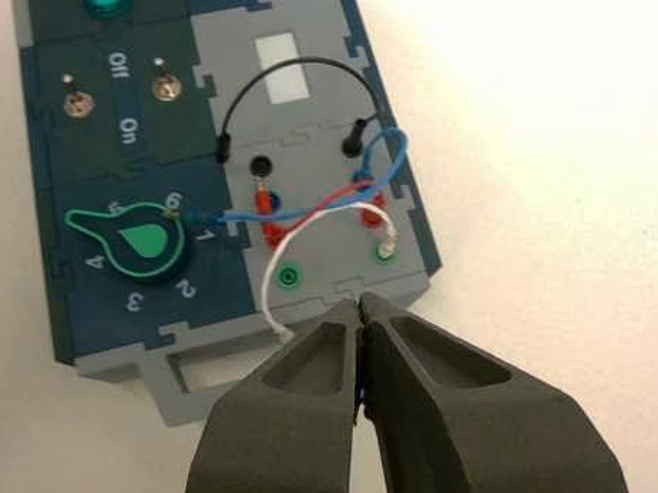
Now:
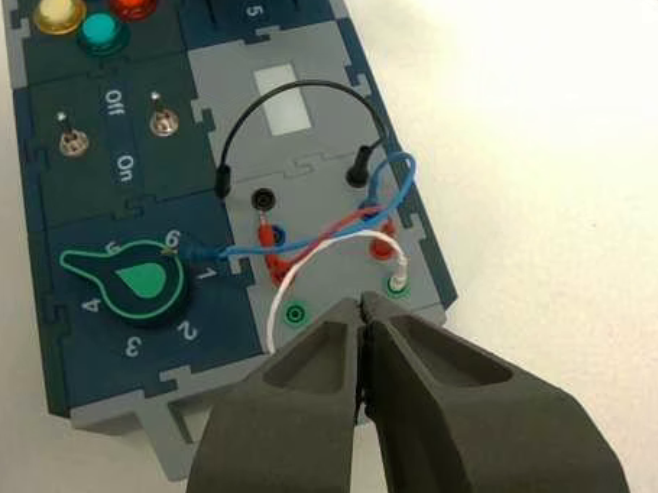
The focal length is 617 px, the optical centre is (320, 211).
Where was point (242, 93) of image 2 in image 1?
[243, 60]
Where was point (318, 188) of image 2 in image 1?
[314, 156]
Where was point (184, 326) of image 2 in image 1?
[183, 284]
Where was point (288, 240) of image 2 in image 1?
[284, 208]
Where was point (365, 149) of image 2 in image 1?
[360, 122]
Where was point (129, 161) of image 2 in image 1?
[132, 124]
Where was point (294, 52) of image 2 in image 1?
[295, 21]
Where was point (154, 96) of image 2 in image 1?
[157, 61]
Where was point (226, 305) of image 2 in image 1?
[223, 266]
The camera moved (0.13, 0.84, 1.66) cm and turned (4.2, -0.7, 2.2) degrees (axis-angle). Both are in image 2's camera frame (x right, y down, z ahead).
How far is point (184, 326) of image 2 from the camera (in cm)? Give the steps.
Match in image 1: (183, 284)
Lens distortion: small
Corrected for the turn = (183, 284) rotated by (-4.2, 0.7, -2.2) degrees = (193, 335)
Parallax in x = 193 - 184 = 9 px, too small to triangulate
Depth ≈ 32.3 cm
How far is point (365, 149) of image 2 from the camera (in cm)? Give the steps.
Match in image 1: (360, 122)
Lens distortion: small
Corrected for the turn = (360, 122) rotated by (-4.2, 0.7, -2.2) degrees = (365, 166)
Parallax in y = 166 - 149 = 17 px
Pixels from centre = 166 - 211 = -45 px
Depth = (focal length · move down - pixels from centre · move ahead) / parallax = (617 · 0.84 - (-45) · 1.66) / 17 = (518.28 - (-74.7)) / 17 = 592.98 / 17 = 34.9 cm
